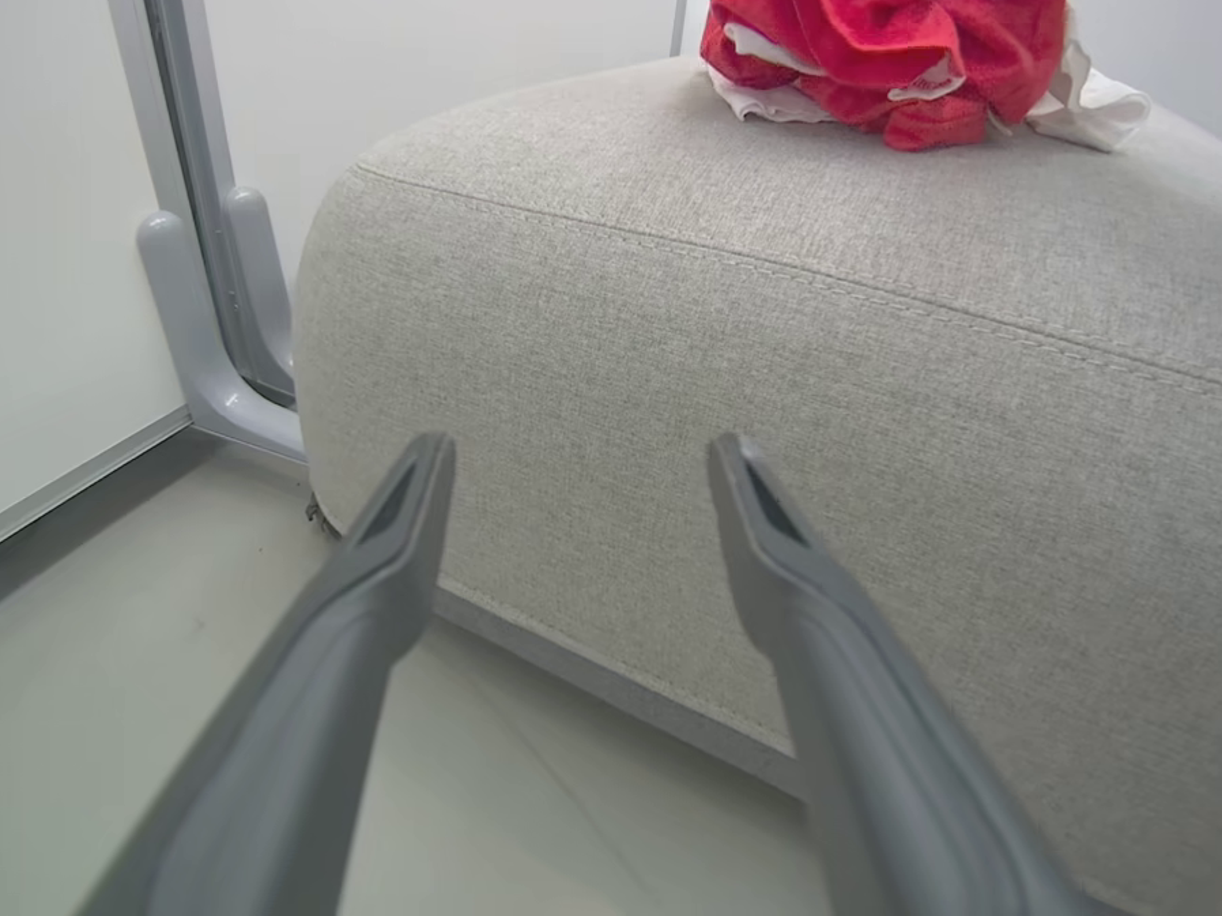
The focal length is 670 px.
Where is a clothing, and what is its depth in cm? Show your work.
Position in the image: (889, 30)
Endpoints: (701, 43), (1064, 43)
Apparent span = 1064 − 701 = 363 px
Physical span ≈ 15.1 cm
Depth = focal length × physical span / apparent span = 670 × 15.1 / 363 = 27.9 cm
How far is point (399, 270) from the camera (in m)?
0.309
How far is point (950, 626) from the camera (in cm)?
24.4
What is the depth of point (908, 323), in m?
0.229
